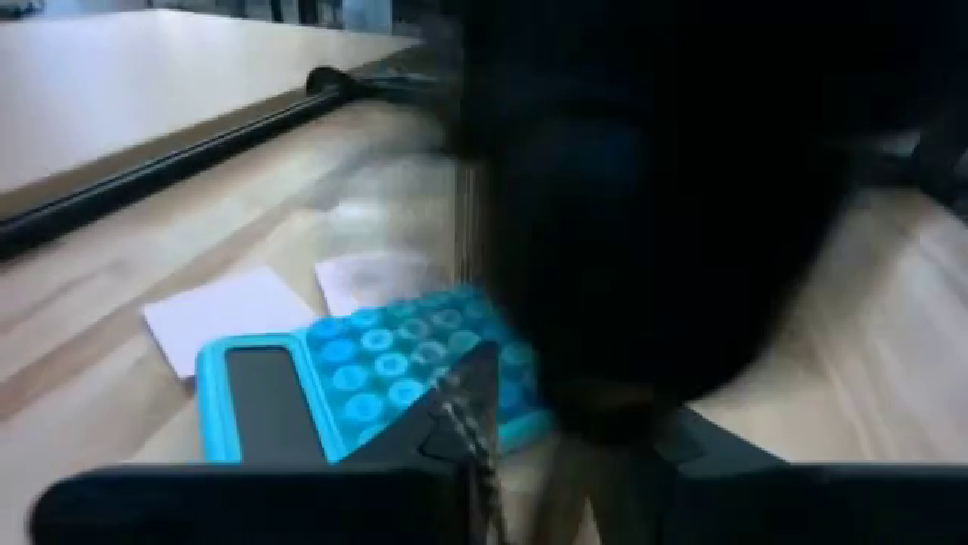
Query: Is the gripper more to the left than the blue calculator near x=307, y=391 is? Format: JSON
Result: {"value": false}
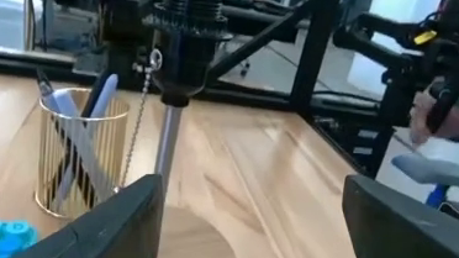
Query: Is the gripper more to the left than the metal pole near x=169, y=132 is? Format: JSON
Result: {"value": false}
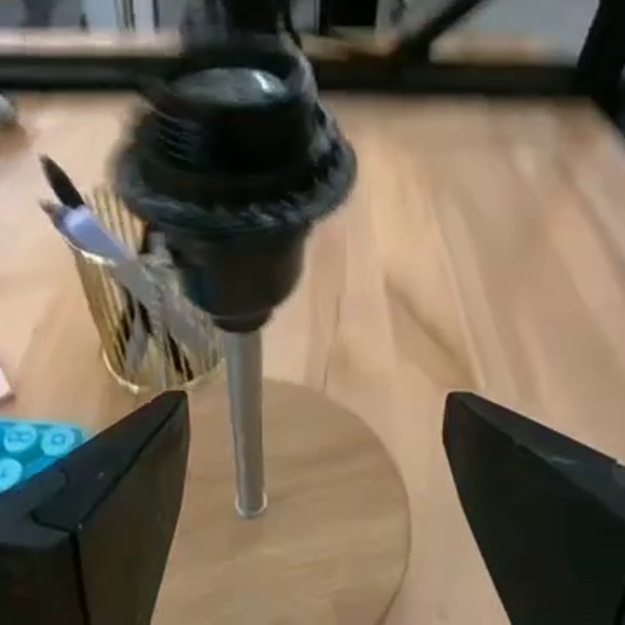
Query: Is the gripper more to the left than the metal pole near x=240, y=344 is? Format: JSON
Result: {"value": false}
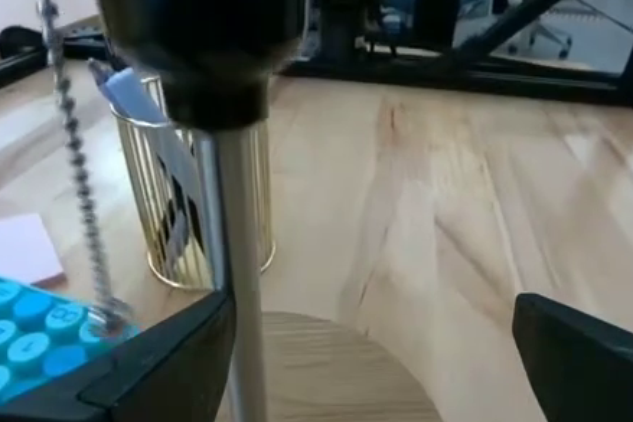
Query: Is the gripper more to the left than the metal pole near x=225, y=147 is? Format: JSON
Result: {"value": false}
